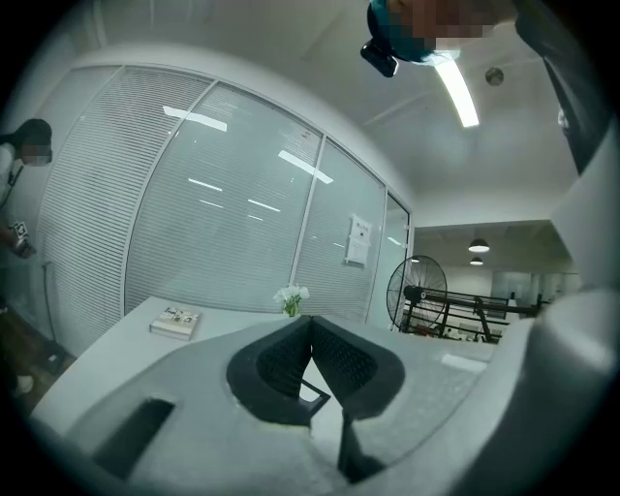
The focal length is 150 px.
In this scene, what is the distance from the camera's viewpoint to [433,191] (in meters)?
2.15

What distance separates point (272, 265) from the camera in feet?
3.20

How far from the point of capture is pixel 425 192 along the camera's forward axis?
7.443 ft

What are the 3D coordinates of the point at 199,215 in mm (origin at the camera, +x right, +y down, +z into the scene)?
(-651, -174, 723)

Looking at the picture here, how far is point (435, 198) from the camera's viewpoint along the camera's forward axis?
6.889ft

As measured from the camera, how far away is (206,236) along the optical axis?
752mm

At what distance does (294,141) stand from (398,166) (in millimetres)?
1959

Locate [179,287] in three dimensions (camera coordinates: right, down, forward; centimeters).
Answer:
(-75.7, 24.3, 66.1)

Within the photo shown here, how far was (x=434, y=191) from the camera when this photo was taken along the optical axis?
2130mm

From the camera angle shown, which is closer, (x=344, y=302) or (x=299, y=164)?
(x=299, y=164)

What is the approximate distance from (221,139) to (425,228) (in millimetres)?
3042

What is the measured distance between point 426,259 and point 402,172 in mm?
1706

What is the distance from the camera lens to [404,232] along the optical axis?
219.8 cm

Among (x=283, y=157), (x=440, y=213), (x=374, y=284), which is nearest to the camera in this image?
(x=283, y=157)

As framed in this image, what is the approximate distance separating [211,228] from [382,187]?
1.92 meters

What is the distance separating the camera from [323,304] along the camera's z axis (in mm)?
1219

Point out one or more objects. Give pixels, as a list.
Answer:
- glass partition [224, 194]

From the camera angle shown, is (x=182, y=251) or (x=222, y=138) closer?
(x=182, y=251)
